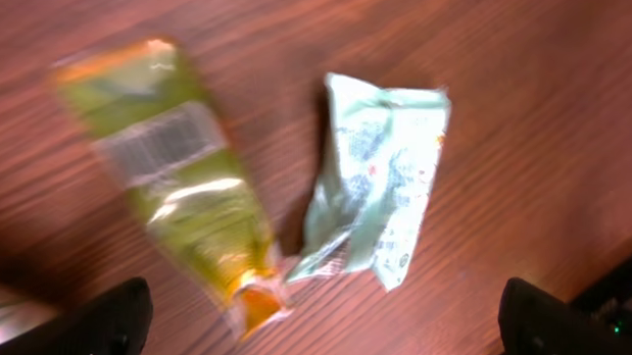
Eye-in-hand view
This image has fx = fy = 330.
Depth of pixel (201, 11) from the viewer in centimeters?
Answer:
16.1
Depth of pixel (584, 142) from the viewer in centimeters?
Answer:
25.7
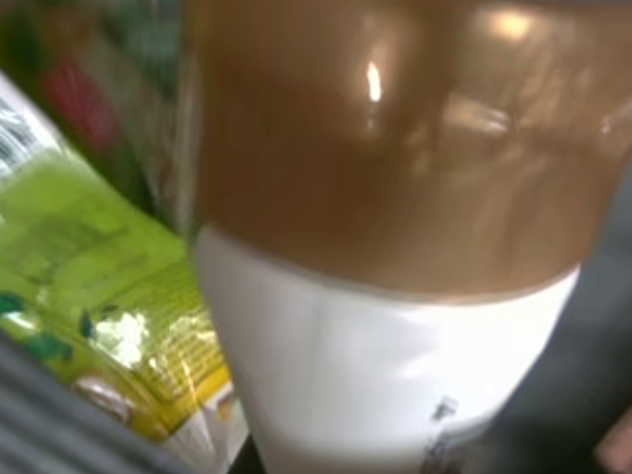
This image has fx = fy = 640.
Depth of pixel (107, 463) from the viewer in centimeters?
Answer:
21.0
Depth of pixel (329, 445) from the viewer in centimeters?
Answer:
7.6
